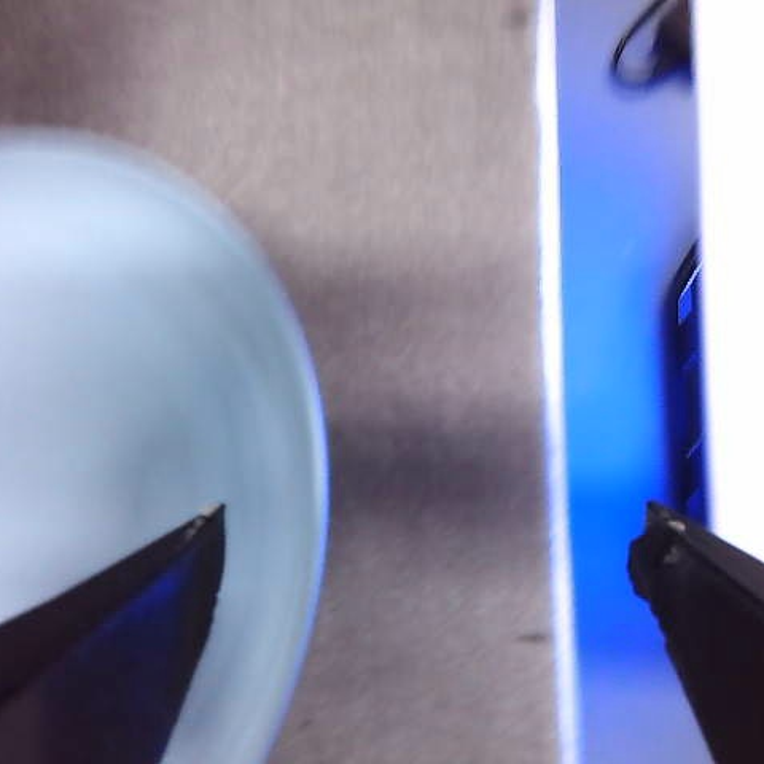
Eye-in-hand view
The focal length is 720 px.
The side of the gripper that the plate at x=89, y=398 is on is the left.
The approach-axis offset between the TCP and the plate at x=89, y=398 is 90mm.
